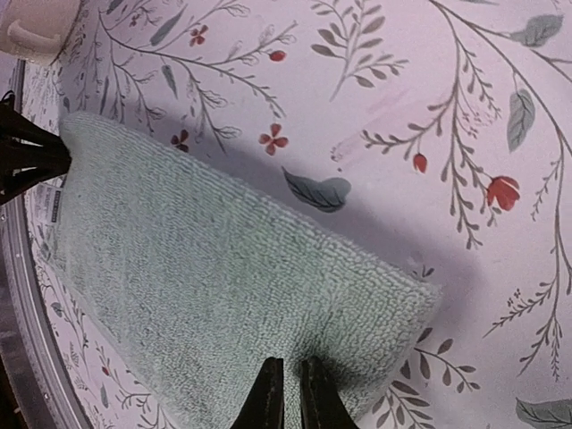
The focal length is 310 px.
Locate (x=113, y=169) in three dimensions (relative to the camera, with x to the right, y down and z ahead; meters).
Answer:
(-0.103, -0.026, 0.160)

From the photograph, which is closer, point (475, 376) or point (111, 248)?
point (475, 376)

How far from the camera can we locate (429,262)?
9.3 centimetres

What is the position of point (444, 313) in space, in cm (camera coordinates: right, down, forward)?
(5.3, 3.4, 9.0)

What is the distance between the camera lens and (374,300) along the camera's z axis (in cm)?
9.2

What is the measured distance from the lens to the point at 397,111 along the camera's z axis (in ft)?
0.322

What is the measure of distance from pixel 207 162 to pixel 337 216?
0.066m

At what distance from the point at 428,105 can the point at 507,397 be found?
0.109 m

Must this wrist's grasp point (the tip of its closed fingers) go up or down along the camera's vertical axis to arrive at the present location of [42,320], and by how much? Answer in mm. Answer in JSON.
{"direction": "down", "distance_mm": 73}

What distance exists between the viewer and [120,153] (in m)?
0.158

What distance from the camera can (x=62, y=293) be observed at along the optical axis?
0.714 ft

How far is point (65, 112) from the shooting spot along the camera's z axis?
22.2 centimetres

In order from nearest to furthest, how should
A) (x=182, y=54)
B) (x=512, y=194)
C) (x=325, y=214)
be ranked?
1. (x=512, y=194)
2. (x=325, y=214)
3. (x=182, y=54)

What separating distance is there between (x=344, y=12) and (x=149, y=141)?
0.112 meters

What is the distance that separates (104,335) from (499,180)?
22.8 centimetres

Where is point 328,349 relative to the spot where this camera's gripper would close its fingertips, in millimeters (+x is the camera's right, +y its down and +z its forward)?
(13, -3, 7)

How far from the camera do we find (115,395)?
0.592 feet

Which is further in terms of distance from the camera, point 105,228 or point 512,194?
point 105,228

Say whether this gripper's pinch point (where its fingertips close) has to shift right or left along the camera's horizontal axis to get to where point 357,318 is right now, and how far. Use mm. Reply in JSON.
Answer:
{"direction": "right", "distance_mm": 22}

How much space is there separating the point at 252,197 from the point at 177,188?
43mm

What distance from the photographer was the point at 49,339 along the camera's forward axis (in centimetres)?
25.3

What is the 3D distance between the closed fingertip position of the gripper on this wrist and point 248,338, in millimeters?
30

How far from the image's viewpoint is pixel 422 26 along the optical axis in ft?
0.304

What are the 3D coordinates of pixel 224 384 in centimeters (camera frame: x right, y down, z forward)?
(-2.9, 8.0, 12.4)

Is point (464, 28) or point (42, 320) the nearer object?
point (464, 28)

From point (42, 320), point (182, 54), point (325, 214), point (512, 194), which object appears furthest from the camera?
point (42, 320)

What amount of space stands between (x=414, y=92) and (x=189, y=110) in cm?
10.5
